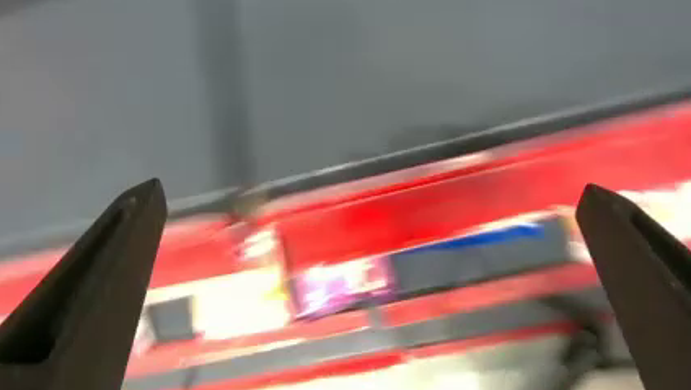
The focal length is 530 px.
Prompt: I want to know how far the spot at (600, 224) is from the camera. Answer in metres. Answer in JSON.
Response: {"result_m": 0.124}

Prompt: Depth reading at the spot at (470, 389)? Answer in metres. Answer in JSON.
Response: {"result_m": 0.996}

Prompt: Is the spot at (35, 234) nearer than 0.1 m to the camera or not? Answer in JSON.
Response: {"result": false}

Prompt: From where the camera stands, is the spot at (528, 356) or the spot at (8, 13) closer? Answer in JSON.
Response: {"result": "spot at (8, 13)"}

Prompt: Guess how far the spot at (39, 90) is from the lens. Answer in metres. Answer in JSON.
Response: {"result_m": 0.268}

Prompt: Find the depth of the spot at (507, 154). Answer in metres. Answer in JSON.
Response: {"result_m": 0.217}

